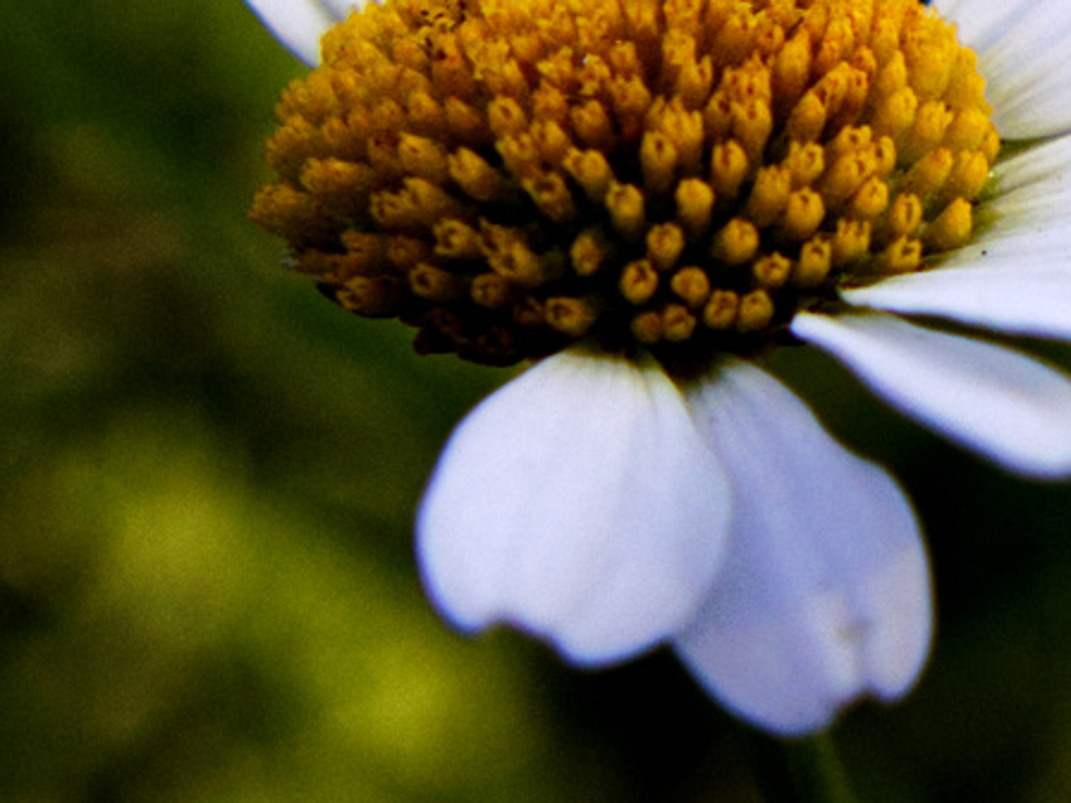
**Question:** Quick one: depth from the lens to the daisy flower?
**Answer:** 0.084 m

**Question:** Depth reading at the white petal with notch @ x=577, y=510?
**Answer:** 0.072 m

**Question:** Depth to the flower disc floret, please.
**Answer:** 0.083 m

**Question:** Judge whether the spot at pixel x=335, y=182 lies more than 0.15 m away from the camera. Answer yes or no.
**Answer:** No

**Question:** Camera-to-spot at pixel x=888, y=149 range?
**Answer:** 0.084 m

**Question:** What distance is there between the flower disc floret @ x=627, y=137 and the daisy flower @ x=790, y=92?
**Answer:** 0.004 m

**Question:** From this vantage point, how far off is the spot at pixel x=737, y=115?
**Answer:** 0.083 m

